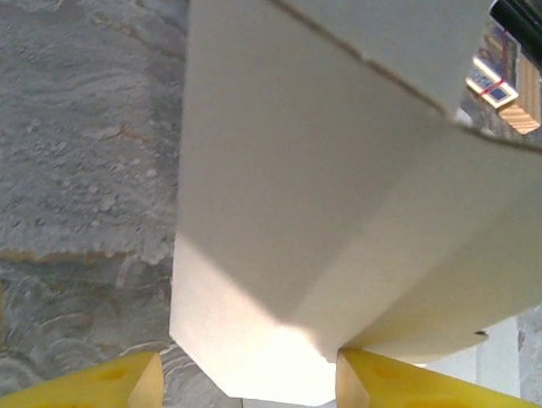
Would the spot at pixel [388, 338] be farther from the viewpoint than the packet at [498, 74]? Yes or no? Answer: no
